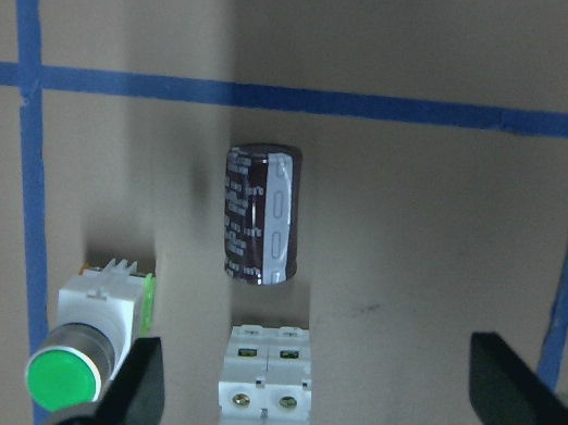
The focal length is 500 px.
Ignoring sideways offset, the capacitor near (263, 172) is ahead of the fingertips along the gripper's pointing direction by 0.031 m.
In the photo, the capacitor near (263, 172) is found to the left of the gripper.
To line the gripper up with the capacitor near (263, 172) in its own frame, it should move 0.016 m to the left and 0.052 m up.
